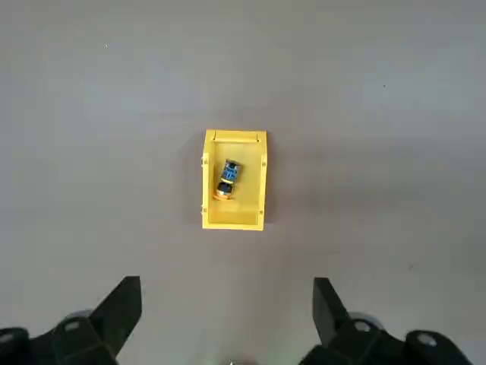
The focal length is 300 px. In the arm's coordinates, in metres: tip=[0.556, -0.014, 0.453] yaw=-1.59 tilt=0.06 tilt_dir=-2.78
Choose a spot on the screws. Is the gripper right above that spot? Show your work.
Screws: at (361, 327)
Going straight down, the gripper lands at: (238, 171)
Offset right in the image ≈ 0.047 m
Offset up in the image ≈ 0.016 m, ignoring height (the point only appears below the landing spot because of the viewpoint)
Image right, in the arm's axes = (cos(yaw), sin(yaw)) = (cos(-1.59), sin(-1.59)) = (-0.019, -1.000)
Image up, in the arm's axes = (-sin(yaw), cos(yaw)) = (1.000, -0.019)
Move = offset right × image right + offset up × image up = 0.047 × (-0.019, -1.000) + 0.016 × (1.000, -0.019) = (0.015, -0.047) m
Target = tip + move = (0.556, -0.014) + (0.015, -0.047) = (0.571, -0.061) m
Length of the move = √(0.015² + (-0.047)²) = 0.049 m
Lined up (within 0.02 m)? 0.049 ≥ 0.02, so no
